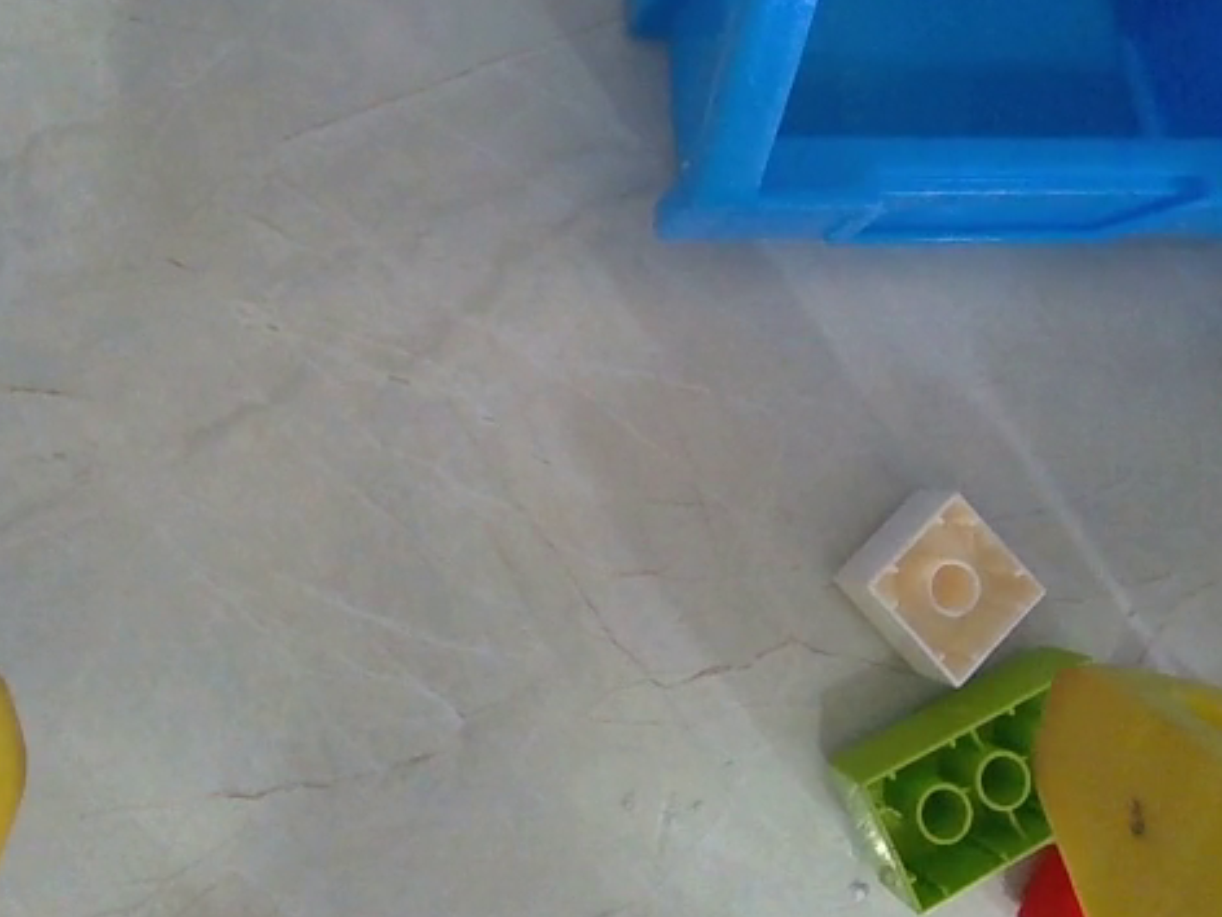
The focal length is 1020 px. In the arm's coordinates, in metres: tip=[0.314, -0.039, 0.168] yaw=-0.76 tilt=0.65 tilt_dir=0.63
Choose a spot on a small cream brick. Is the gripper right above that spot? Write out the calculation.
Small cream brick: pixel (933, 581)
Where the gripper would land: (436, 607)
Gap right in the picture ~ 0.114 m
Gap up in the picture ~ 0.005 m
Picture right, in the arm's axes = (cos(yaw), sin(yaw)) = (cos(-0.76), sin(-0.76)) = (0.725, -0.689)
Picture up, in the arm's axes = (-sin(yaw), cos(yaw)) = (0.689, 0.725)
Move = gap right * picture right + gap up * picture up = 0.114 * (0.725, -0.689) + 0.005 * (0.689, 0.725) = (0.086, -0.075) m
Goal = tip + move = (0.314, -0.039) + (0.086, -0.075) = (0.400, -0.114) m
Distance to move = sqrt(0.086**2 + (-0.075)**2) = 0.114 m
Lined up (within 0.02 m)? 0.114 >= 0.02, so no
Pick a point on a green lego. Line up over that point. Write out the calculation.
Green lego: pixel (938, 788)
Where the gripper would land: (436, 607)
Gap right in the picture ~ 0.111 m
Gap up in the picture ~ -0.040 m
Picture right, in the arm's axes = (cos(yaw), sin(yaw)) = (cos(-0.76), sin(-0.76)) = (0.725, -0.689)
Picture up, in the arm's axes = (-sin(yaw), cos(yaw)) = (0.689, 0.725)
Move = gap right * picture right + gap up * picture up = 0.111 * (0.725, -0.689) + (-0.040) * (0.689, 0.725) = (0.053, -0.105) m
Goal = tip + move = (0.314, -0.039) + (0.053, -0.105) = (0.367, -0.144) m
Distance to move = sqrt(0.053**2 + (-0.105)**2) = 0.118 m
Lined up already (within 0.02 m)? 0.118 >= 0.02, so no
